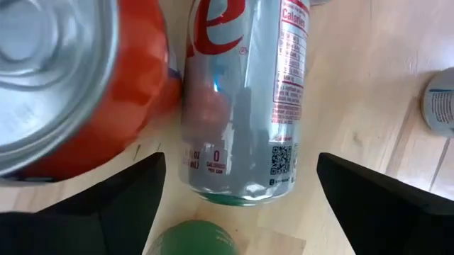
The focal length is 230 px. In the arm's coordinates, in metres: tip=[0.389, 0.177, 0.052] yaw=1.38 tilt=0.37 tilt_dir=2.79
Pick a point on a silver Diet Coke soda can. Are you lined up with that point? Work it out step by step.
Silver Diet Coke soda can: pixel (242, 106)
Spot straight below the gripper: (248, 165)
Offset right in the image ≈ -0.004 m
Offset up in the image ≈ 0.027 m
Image right, in the arm's axes = (cos(yaw), sin(yaw)) = (cos(1.38), sin(1.38)) = (0.190, 0.982)
Image up, in the arm's axes = (-sin(yaw), cos(yaw)) = (-0.982, 0.190)
Move = offset right × image right + offset up × image up = -0.004 × (0.190, 0.982) + 0.027 × (-0.982, 0.190) = (-0.027, 0.001) m
New position = tip + move = (0.389, 0.177) + (-0.027, 0.001) = (0.362, 0.178) m
Length of the move = √((-0.027)² + 0.001²) = 0.027 m
Lined up (within 0.02 m)? 0.027 ≥ 0.02, so no
